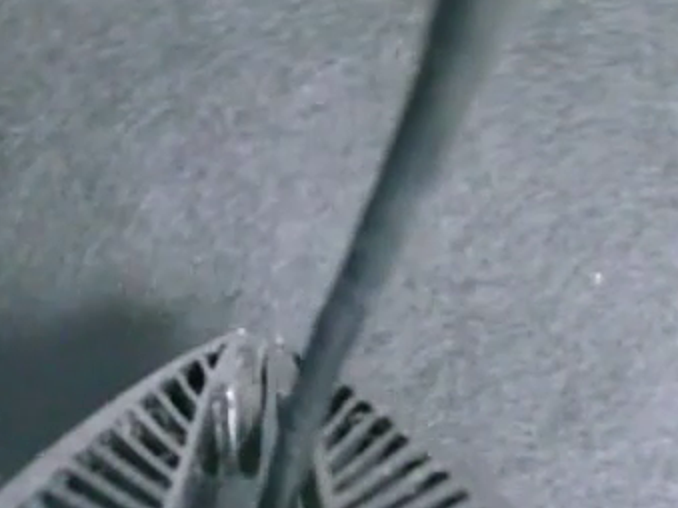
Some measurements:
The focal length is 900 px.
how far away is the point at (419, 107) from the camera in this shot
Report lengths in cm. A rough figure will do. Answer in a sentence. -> By my estimate, the point at (419, 107) is 18 centimetres from the camera.
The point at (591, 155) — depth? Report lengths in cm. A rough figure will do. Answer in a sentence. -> The estimated depth of the point at (591, 155) from the camera is 17 centimetres.
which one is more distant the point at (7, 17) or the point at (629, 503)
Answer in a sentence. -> Checking the point at (7, 17) against the point at (629, 503), the farther from the camera turns out to be the point at (7, 17).
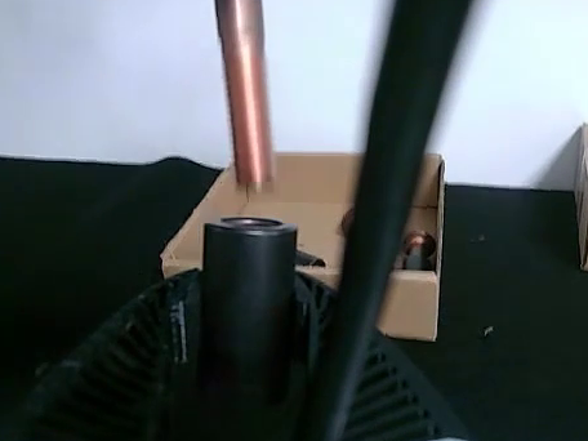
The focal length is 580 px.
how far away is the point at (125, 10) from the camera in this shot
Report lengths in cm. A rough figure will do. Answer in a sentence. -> By my estimate, the point at (125, 10) is 48 centimetres from the camera.
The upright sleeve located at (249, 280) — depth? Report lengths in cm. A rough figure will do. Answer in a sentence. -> The estimated depth of the upright sleeve located at (249, 280) from the camera is 11 centimetres.
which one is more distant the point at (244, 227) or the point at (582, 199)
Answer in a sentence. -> Checking the point at (244, 227) against the point at (582, 199), the farther from the camera turns out to be the point at (582, 199).
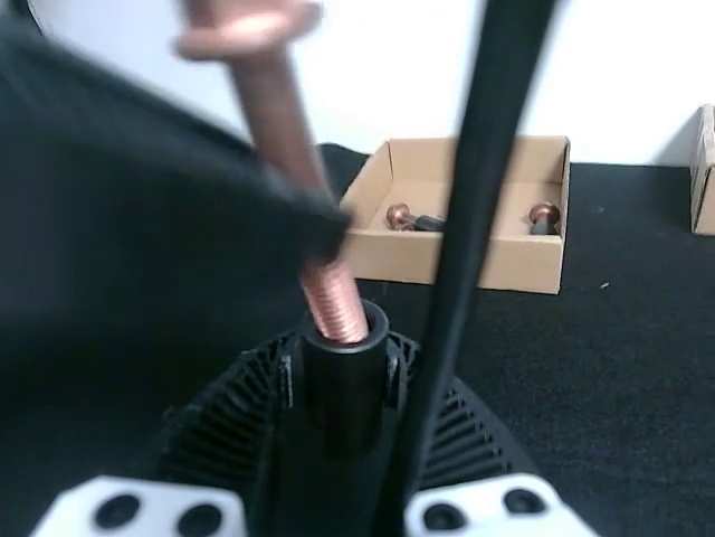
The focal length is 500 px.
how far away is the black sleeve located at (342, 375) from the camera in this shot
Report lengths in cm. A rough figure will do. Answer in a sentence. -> By my estimate, the black sleeve located at (342, 375) is 11 centimetres from the camera.
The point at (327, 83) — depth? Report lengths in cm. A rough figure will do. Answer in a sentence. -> The estimated depth of the point at (327, 83) from the camera is 50 centimetres.
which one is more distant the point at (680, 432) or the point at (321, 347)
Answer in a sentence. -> Checking the point at (680, 432) against the point at (321, 347), the farther from the camera turns out to be the point at (680, 432).
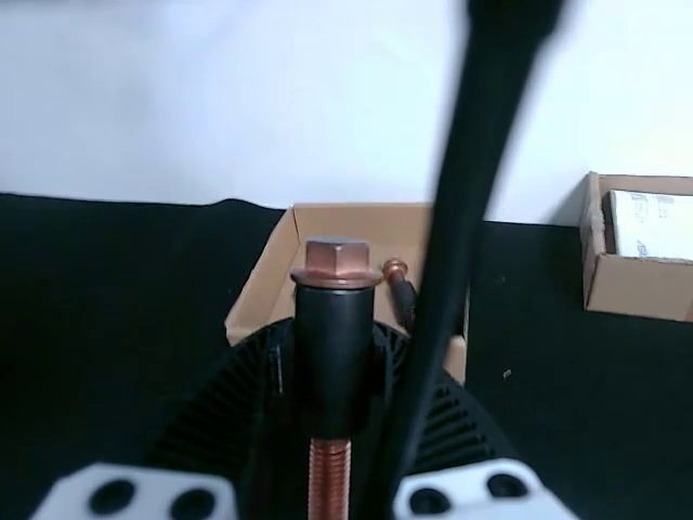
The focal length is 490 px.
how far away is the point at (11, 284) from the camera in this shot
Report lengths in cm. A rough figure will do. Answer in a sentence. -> By my estimate, the point at (11, 284) is 46 centimetres from the camera.
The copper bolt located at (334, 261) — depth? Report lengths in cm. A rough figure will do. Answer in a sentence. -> The estimated depth of the copper bolt located at (334, 261) from the camera is 11 centimetres.
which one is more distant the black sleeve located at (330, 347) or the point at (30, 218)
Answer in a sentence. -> Checking the black sleeve located at (330, 347) against the point at (30, 218), the farther from the camera turns out to be the point at (30, 218).
